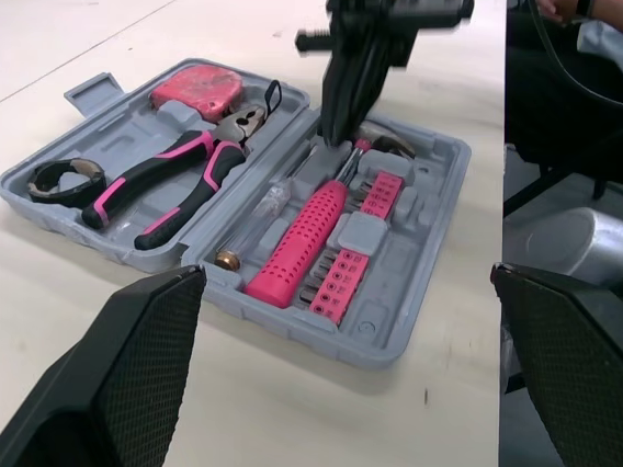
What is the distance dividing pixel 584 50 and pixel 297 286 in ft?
3.191

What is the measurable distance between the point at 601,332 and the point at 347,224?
0.183 m

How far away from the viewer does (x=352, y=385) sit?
0.633 ft

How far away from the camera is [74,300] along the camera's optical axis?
8.53 inches

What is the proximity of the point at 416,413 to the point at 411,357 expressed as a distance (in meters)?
0.028

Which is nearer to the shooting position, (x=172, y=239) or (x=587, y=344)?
(x=587, y=344)

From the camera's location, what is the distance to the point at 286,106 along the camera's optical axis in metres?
0.345

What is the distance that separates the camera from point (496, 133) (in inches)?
14.31

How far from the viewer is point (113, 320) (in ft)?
0.223

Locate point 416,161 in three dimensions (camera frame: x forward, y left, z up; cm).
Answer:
(30.9, -7.6, 5.2)

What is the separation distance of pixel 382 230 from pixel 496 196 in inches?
4.43

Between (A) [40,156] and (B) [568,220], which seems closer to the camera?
(A) [40,156]

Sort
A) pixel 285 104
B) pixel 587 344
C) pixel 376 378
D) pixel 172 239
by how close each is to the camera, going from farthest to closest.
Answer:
pixel 285 104 > pixel 172 239 > pixel 376 378 > pixel 587 344

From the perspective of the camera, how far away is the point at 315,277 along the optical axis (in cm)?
22.5

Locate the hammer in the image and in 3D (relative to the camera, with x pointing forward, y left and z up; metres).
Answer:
(296, 248), at (0.228, 0.008, -0.008)

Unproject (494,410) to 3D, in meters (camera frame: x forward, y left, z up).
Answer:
(0.190, -0.083, -0.081)

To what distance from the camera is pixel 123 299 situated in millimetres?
73

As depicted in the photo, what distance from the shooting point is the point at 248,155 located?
296 mm

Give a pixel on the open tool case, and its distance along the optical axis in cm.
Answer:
(394,341), 19.0 cm
